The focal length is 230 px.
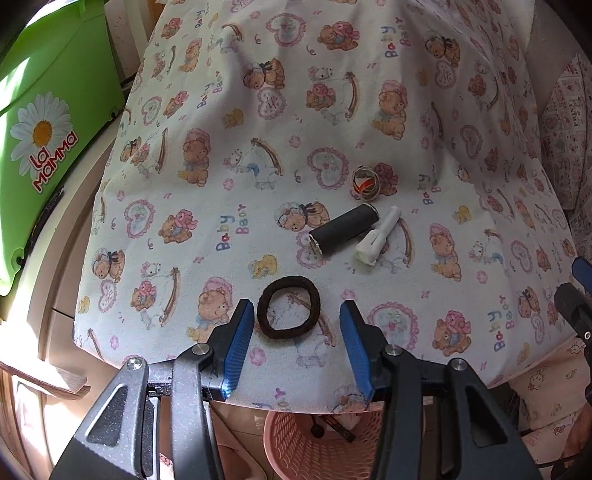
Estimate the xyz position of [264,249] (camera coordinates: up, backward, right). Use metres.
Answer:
(-0.006, -0.154, -0.021)

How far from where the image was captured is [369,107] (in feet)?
0.503

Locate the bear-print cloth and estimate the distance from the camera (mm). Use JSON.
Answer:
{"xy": [296, 107], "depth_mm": 166}

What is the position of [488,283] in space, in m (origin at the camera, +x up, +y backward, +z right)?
(-0.032, -0.127, 0.144)

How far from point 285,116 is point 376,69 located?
8.5 centimetres

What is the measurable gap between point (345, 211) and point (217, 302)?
0.110 metres

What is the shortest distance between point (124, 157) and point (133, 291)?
15.4 cm

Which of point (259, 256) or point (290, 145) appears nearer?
point (259, 256)

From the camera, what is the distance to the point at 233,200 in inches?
6.88

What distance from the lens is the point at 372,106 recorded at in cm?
15.2

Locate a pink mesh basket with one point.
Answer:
(296, 446)

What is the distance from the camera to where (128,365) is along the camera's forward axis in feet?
0.195

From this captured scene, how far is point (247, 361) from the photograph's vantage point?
116 millimetres

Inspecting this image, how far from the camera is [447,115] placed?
0.517ft

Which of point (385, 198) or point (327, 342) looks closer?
point (327, 342)

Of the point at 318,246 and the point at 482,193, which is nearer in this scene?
the point at 318,246

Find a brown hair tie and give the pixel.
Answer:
[288, 307]

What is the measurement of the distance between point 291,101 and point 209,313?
169 millimetres

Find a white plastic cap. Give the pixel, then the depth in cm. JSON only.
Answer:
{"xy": [376, 235], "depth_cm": 14.6}

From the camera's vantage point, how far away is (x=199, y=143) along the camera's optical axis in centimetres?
16.5

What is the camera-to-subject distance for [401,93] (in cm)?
13.8

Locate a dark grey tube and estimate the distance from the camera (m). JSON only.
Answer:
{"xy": [343, 228], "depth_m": 0.147}
